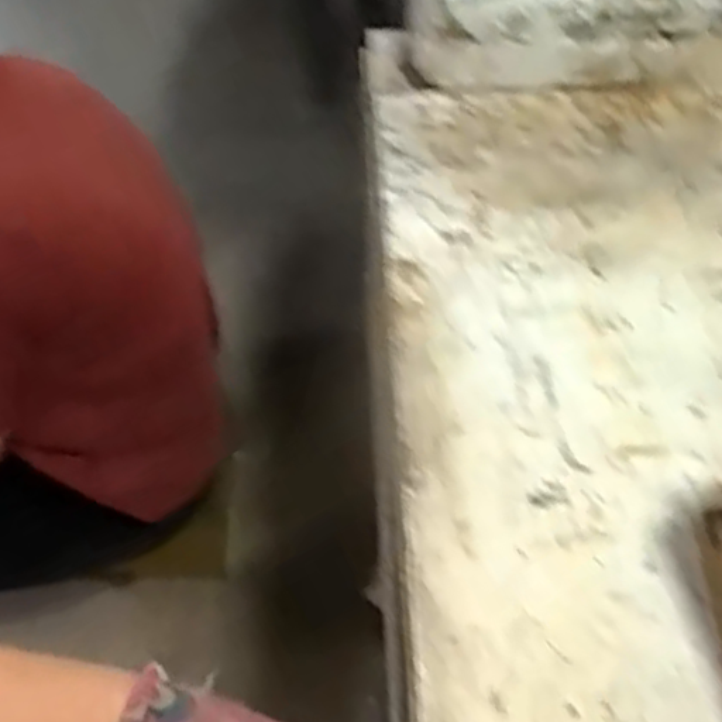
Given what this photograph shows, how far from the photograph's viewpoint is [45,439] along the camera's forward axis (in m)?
1.036

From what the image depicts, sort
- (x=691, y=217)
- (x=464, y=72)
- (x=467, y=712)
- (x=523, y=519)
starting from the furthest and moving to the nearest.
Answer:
1. (x=464, y=72)
2. (x=691, y=217)
3. (x=523, y=519)
4. (x=467, y=712)

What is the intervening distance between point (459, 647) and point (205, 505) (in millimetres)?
949

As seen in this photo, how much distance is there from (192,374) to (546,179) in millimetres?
519

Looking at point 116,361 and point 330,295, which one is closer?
point 116,361

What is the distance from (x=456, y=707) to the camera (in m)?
0.453

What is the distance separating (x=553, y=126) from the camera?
719 mm

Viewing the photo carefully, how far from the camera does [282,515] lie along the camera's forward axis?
164.5 cm

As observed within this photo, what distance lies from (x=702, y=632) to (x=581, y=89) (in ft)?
1.535

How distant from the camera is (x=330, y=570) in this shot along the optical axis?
160.8 cm

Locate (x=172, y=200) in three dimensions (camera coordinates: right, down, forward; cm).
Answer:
(-19.4, -16.5, 92.8)

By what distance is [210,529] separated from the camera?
1383mm

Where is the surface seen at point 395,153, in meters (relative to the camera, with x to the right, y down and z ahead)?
(0.028, -0.165, 0.709)

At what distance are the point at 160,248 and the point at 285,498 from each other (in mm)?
806

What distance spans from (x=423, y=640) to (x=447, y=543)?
0.058 meters

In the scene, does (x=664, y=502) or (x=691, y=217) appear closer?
(x=664, y=502)

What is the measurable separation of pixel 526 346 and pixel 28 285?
55.7 centimetres

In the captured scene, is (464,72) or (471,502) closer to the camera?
(471,502)

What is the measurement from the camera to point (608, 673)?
1.537 feet

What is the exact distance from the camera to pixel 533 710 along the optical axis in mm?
454

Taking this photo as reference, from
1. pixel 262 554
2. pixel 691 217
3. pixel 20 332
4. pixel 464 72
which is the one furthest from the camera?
pixel 262 554

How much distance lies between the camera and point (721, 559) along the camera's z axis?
0.457 m

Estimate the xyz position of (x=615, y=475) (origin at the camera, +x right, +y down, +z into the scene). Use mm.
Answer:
(152, 68, 531)
